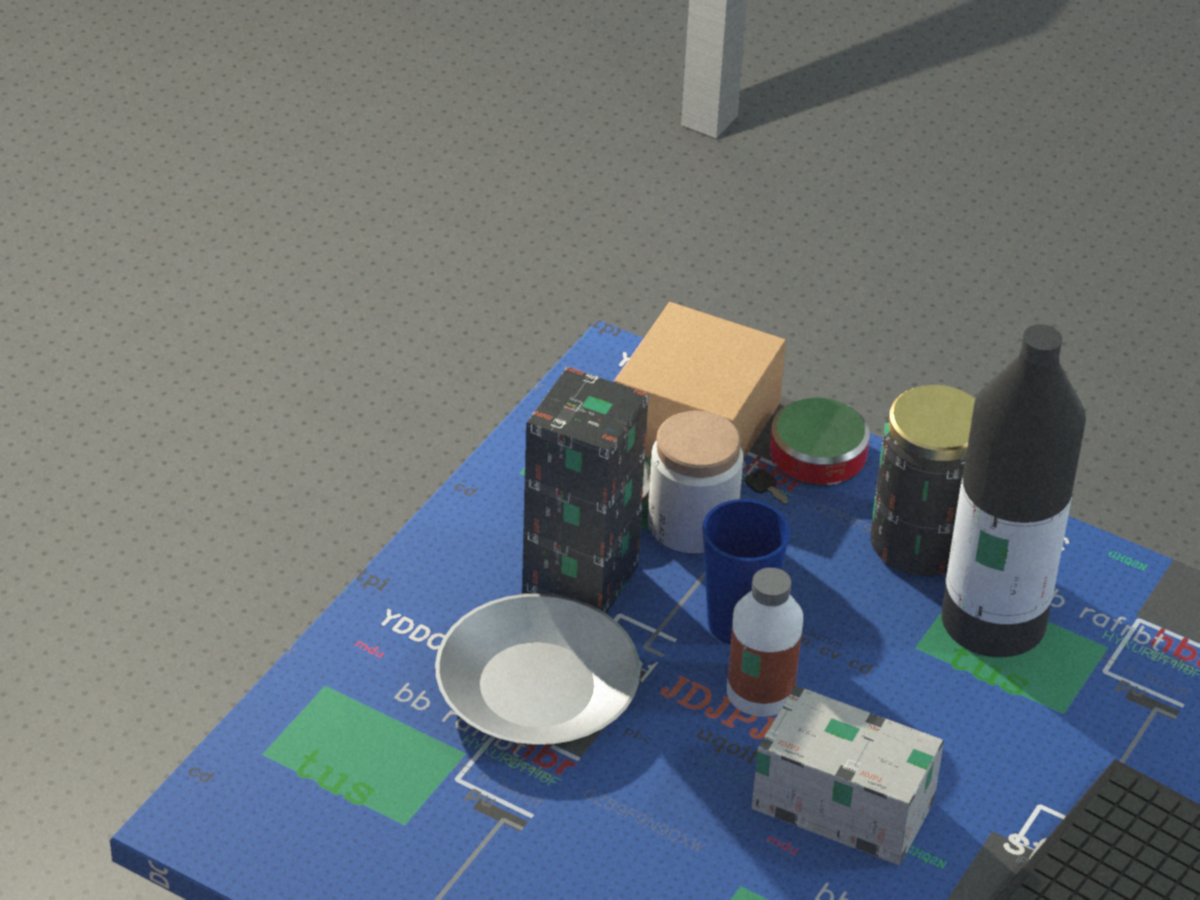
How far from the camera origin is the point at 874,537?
2.666m

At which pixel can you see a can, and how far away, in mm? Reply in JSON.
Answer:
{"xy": [819, 442], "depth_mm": 2726}

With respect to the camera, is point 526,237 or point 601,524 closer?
point 601,524

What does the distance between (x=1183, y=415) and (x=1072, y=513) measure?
23.9 centimetres

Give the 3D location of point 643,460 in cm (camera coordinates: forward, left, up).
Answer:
(257.0, -3.5, -0.9)

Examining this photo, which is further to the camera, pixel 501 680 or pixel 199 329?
pixel 199 329

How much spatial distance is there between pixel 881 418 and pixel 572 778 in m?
1.476

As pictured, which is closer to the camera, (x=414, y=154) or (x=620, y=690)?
(x=620, y=690)

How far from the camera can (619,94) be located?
4.347 m

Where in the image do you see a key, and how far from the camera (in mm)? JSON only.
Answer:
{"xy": [764, 484], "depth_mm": 2731}

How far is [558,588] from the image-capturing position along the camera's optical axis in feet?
8.533

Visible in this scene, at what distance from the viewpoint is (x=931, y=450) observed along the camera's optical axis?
256.0 cm

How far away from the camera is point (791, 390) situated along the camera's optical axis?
391.3 centimetres

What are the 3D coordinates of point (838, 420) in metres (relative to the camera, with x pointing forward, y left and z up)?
(2.747, -0.207, 0.026)

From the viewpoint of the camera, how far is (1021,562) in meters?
2.519

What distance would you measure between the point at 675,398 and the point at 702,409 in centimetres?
2.6

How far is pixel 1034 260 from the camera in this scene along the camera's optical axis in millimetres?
4115

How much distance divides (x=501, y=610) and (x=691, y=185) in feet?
5.583

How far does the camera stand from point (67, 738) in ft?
11.338
